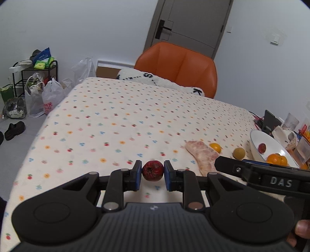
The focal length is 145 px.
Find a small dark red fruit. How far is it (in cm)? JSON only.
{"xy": [152, 170], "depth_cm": 13.6}
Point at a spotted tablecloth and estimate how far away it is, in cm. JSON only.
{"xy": [120, 120], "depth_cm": 26.9}
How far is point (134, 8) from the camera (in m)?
1.122
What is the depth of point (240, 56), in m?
1.147
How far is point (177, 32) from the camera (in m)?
1.349
